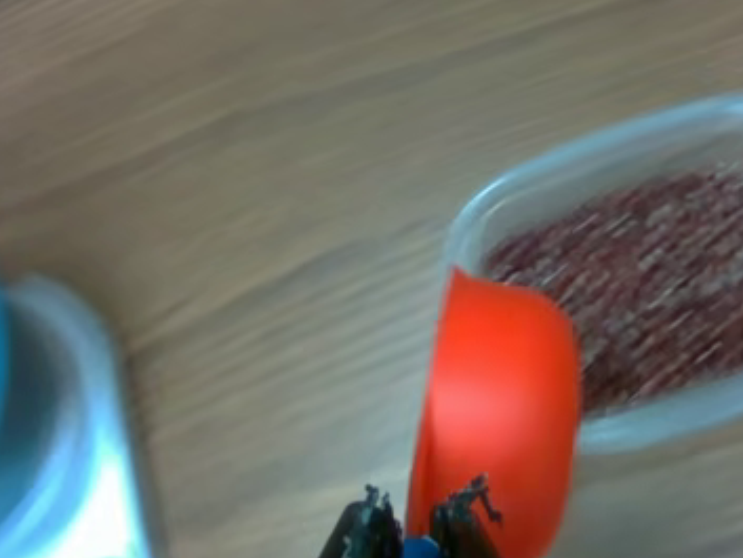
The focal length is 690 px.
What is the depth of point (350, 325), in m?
0.350
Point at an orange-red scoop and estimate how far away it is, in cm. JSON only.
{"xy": [501, 403], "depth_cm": 12.0}
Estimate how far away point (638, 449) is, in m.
0.314
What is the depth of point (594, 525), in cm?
30.9
